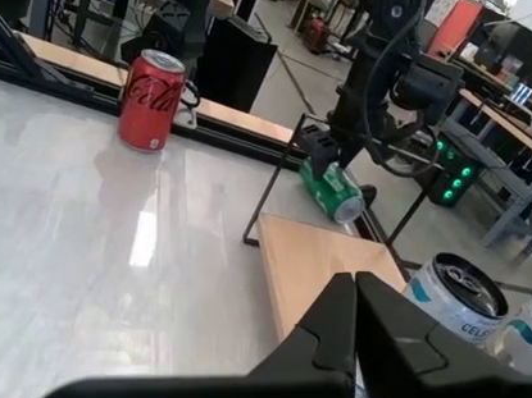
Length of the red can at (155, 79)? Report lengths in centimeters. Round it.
14 cm.

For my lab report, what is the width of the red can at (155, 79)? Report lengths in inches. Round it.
3 in.

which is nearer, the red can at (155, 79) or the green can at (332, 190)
The red can.

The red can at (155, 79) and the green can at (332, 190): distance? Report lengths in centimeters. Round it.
30 cm.

